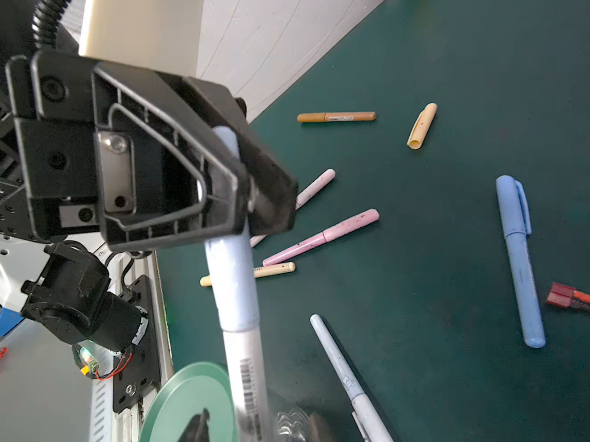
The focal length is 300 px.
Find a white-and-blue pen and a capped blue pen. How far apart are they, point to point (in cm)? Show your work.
White-and-blue pen: pixel (361, 402), depth ≈ 22.3 cm
Capped blue pen: pixel (520, 260), depth ≈ 21.9 cm
Difference across the image ≈ 15.0 cm
Depth difference = 22.3 - 21.9 = 0.4 cm
Total distance = √(difference across the image² + depth difference²) = √(15.0² + 0.4²) = 15.0 cm
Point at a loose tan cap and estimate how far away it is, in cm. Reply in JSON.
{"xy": [421, 126], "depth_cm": 33.8}
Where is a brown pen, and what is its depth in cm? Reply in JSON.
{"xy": [334, 117], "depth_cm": 44.3}
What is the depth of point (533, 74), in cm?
30.8
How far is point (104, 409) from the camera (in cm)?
38.9
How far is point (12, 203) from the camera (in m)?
0.203
